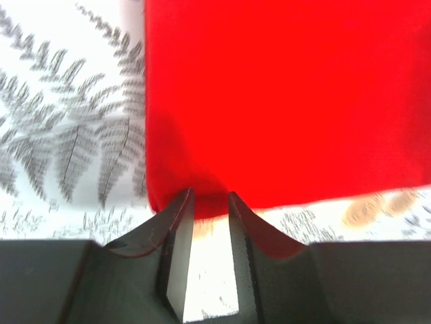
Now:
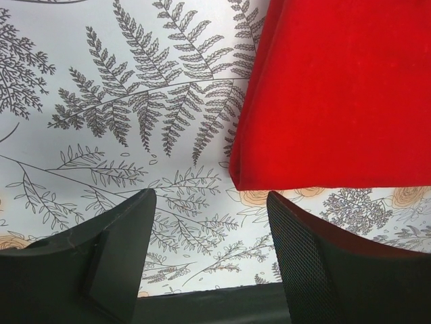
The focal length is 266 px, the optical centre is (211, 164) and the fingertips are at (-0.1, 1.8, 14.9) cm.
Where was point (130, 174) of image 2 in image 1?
[29, 224]
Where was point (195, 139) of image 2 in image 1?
[97, 184]
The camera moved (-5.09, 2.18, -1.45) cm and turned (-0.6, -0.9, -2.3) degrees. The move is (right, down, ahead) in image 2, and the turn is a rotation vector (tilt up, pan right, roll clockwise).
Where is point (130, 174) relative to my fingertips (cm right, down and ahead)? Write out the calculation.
Match in image 1: (29, 224)
Lens distortion: small
Without the rotation = (29, 224) rotated by (0.6, 0.9, 2.3) degrees = (33, 213)
Parallax in x = 33 - 130 = -97 px
Pixels from centre = 33 - 211 = -178 px
Depth = (focal length × move right - pixels from centre × move ahead) / parallax = (266 × (-5.09) - (-178) × (-1.45)) / (-97) = (-1353.94 - 258.1) / (-97) = -1612.04 / (-97) = 16.6 cm
Right of the camera = (x - centre x) × depth / focal length = (130 - 211) × 16.6 / 266 = -5.1 cm
Down from the camera = (y - centre y) × depth / focal length = (174 - 164) × 16.6 / 266 = 0.6 cm
Offset = (right, down, depth) - fingertips = (-5.1, 0.6, 16.6) - (-0.1, 1.8, 14.9) = (-5.0, -1.2, 1.7) cm
Between the fingers? no
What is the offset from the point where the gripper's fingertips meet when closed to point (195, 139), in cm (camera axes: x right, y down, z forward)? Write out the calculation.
Match in image 1: (97, 184)
Lens distortion: small
Without the rotation = (97, 184) rotated by (0.6, 0.9, 2.3) degrees = (101, 177)
Parallax in x = 101 - 195 = -94 px
Pixels from centre = 101 - 211 = -110 px
Depth = (focal length × move right - pixels from centre × move ahead) / parallax = (266 × (-5.09) - (-110) × (-1.45)) / (-94) = (-1353.94 - 159.5) / (-94) = -1513.44 / (-94) = 16.1 cm
Right of the camera = (x - centre x) × depth / focal length = (195 - 211) × 16.1 / 266 = -1.0 cm
Down from the camera = (y - centre y) × depth / focal length = (139 - 164) × 16.1 / 266 = -1.5 cm
Offset = (right, down, depth) - fingertips = (-1.0, -1.5, 16.1) - (-0.1, 1.8, 14.9) = (-0.9, -3.3, 1.2) cm
Between the fingers? no
